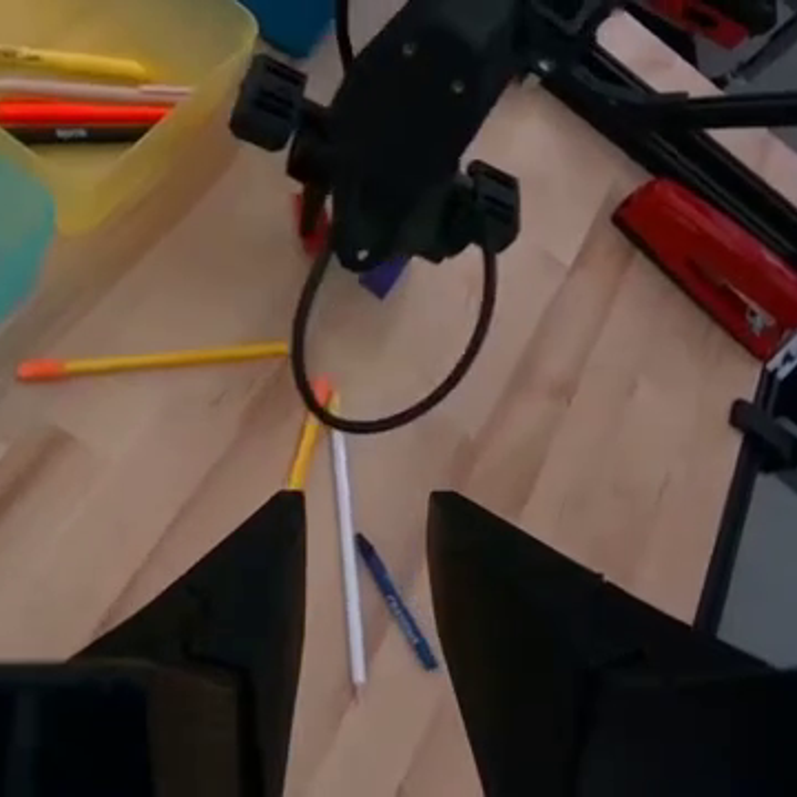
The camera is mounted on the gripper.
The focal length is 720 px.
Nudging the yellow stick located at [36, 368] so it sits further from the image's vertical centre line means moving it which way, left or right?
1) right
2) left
2
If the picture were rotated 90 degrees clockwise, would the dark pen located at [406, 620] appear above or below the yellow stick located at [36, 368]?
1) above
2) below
2
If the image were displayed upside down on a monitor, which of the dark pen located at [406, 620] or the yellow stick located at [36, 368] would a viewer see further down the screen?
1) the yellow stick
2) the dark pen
1
